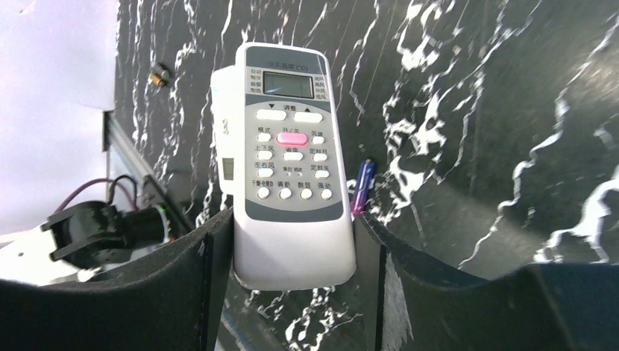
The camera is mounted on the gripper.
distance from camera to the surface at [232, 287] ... 420 mm.
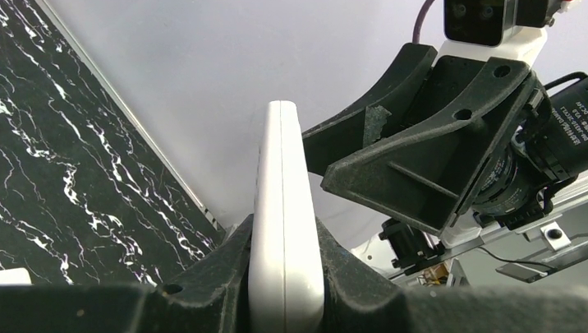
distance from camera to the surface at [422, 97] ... 228 mm.
